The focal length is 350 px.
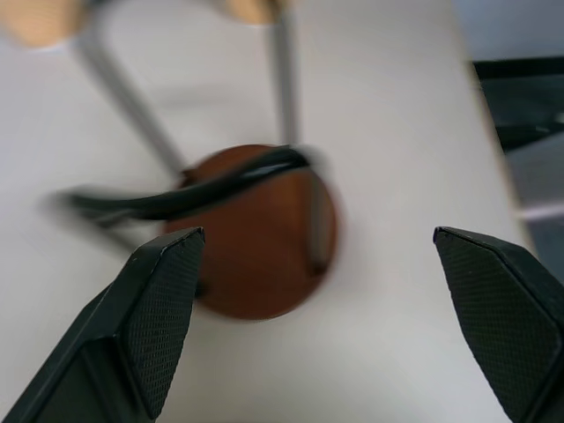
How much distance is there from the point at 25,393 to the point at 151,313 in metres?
0.022

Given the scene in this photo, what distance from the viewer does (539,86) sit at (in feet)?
2.820

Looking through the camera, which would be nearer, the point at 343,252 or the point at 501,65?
the point at 343,252

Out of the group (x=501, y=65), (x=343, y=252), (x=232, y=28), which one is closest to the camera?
(x=343, y=252)

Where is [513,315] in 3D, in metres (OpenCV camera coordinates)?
(0.046, 0.020, 0.068)

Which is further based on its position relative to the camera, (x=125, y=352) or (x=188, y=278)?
(x=188, y=278)

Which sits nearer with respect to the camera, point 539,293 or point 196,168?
point 539,293

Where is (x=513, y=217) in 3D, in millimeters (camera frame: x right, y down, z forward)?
(131, 3, 196)

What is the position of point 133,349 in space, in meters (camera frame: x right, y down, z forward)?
(-0.026, 0.024, 0.061)

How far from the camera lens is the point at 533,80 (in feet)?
2.838

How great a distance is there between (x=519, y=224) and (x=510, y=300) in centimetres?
15.2

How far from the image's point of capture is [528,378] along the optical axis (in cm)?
6.4

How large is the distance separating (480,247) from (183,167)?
0.171 metres

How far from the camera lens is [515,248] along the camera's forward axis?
7.6 cm

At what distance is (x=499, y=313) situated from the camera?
7.2 centimetres

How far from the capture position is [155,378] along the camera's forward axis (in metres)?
0.069

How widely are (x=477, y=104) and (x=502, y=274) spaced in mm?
199

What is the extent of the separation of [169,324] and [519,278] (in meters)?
0.073

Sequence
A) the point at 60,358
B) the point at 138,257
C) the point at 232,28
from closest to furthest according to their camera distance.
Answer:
1. the point at 60,358
2. the point at 138,257
3. the point at 232,28

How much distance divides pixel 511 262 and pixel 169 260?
2.87 inches

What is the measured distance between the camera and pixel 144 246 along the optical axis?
80 mm

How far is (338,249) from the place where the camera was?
188mm

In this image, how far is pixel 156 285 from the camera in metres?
0.070
